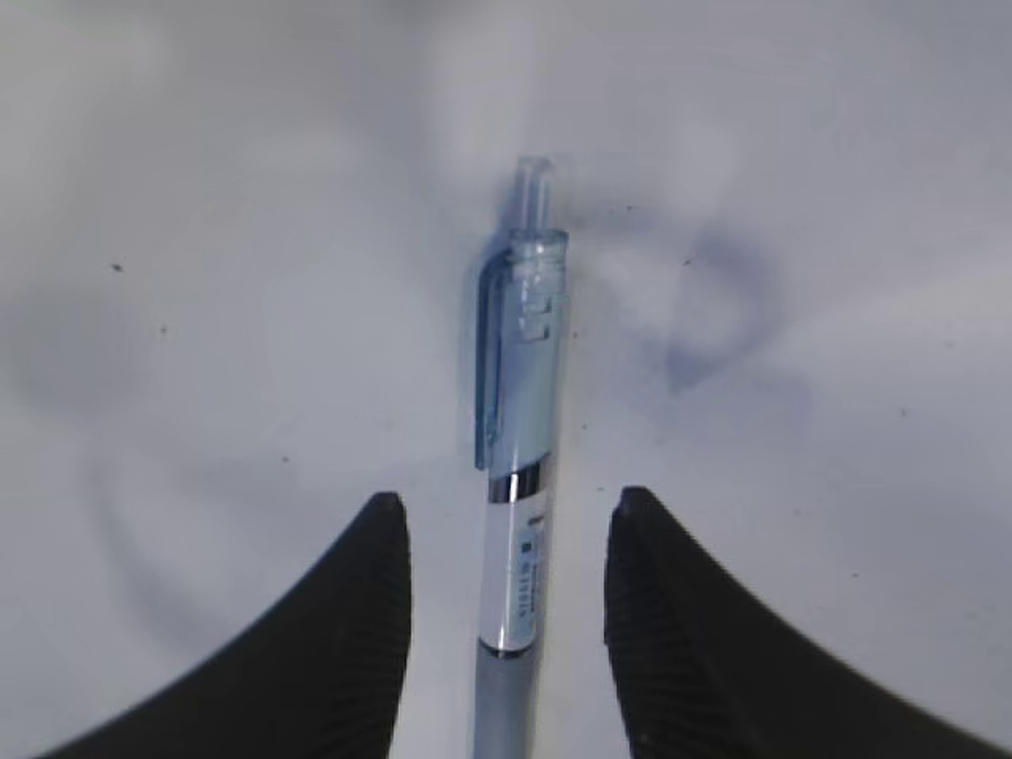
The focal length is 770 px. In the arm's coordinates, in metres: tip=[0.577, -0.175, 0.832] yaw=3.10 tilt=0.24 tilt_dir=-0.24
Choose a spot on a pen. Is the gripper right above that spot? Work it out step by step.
Pen: pixel (522, 288)
Spot straight below the gripper: (530, 435)
Gap right in the picture: about -0.002 m
Gap up in the picture: about 0.027 m
Picture right, in the arm's axes = (cos(yaw), sin(yaw)) = (cos(3.10), sin(3.10)) = (-0.999, 0.042)
Picture up, in the arm's axes = (-sin(yaw), cos(yaw)) = (-0.042, -0.999)
Move = gap right * picture right + gap up * picture up = -0.002 * (-0.999, 0.042) + 0.027 * (-0.042, -0.999) = (0.001, -0.027) m
Target = tip + move = (0.577, -0.175) + (0.001, -0.027) = (0.578, -0.202) m
Length of the move = sqrt(0.001^2 + (-0.027)^2) = 0.027 m
Lined up (within 0.02 m)? 0.027 >= 0.02, so no
